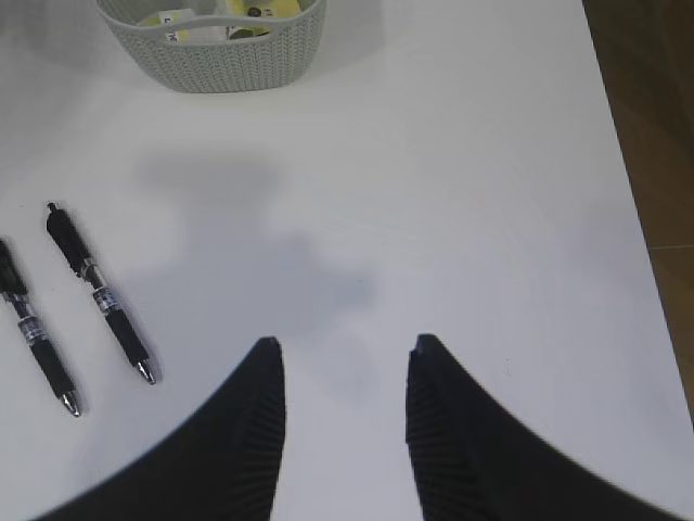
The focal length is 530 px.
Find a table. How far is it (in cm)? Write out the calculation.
Pixel: (455, 195)
Endpoints: (17, 260), (648, 260)
Size in the image = 648 - 17 = 631 px
Physical size ≈ 44.8 cm
Distance from the camera = focal length × physical size / size in the image = 530 × 44.8 / 631 = 37.6 cm
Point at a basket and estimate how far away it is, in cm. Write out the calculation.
Pixel: (211, 49)
Endpoints: (123, 46), (318, 46)
Size in the image = 318 - 123 = 195 px
Physical size ≈ 13.1 cm
Distance from the camera = focal length × physical size / size in the image = 530 × 13.1 / 195 = 35.6 cm
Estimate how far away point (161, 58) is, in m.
0.352
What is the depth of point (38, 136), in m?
0.397
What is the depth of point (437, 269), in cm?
38.2
